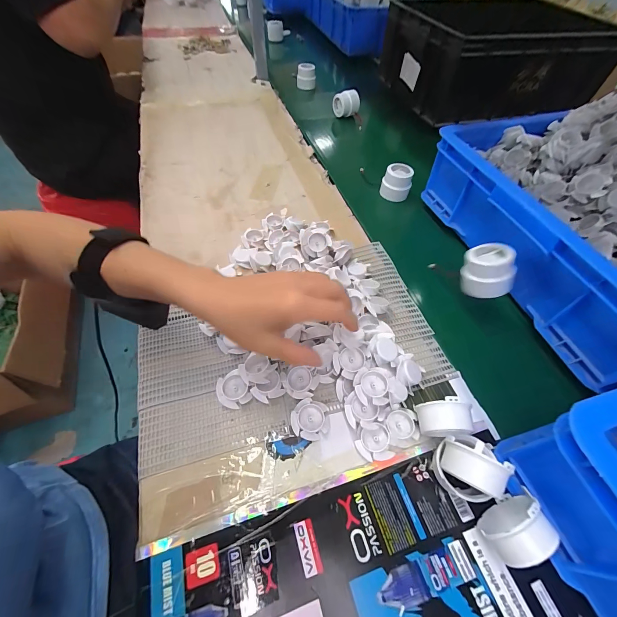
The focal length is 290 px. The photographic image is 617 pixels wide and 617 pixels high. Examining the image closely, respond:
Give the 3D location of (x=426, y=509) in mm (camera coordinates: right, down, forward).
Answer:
(109, 186, 273)

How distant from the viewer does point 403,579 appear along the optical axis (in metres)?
0.24

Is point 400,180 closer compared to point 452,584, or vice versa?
point 452,584

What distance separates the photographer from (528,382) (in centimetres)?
47.1

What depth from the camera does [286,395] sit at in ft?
1.08

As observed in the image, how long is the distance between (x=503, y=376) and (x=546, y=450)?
0.924 ft

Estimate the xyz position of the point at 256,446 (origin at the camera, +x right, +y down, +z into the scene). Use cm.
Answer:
(-5.3, 14.0, 29.9)

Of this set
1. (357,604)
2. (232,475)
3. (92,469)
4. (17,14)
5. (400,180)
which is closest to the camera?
(357,604)

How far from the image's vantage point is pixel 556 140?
0.42m

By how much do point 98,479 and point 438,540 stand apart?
1.394 ft

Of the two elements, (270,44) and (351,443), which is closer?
(351,443)

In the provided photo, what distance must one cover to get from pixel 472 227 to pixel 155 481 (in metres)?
0.53

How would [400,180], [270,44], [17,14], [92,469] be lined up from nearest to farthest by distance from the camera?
[92,469] < [400,180] < [17,14] < [270,44]

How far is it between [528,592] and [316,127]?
94.0 cm

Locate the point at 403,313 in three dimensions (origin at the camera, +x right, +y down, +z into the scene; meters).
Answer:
(0.128, 0.007, 0.394)

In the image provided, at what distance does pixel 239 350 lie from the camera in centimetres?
35.2

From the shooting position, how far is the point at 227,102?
78.5 cm

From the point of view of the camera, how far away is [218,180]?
1.882ft

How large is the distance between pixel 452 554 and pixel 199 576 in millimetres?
212

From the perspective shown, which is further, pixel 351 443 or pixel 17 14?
pixel 17 14

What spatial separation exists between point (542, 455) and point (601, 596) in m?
0.10

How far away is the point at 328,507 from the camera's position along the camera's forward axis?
272 millimetres

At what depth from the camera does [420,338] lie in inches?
14.67
